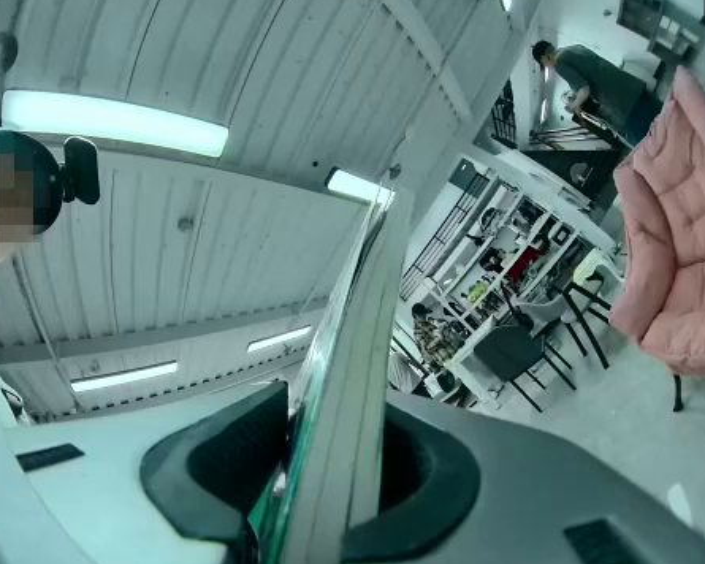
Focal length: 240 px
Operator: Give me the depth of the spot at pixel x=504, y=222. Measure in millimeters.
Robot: 2955mm.
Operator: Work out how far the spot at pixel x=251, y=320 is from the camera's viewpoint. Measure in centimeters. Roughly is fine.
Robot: 299cm.
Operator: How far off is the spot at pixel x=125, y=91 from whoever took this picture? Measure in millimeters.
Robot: 759mm.
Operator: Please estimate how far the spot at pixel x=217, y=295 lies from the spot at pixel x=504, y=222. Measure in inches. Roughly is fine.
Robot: 145in.
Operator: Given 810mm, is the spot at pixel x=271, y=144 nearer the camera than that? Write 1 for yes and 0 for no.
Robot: 0
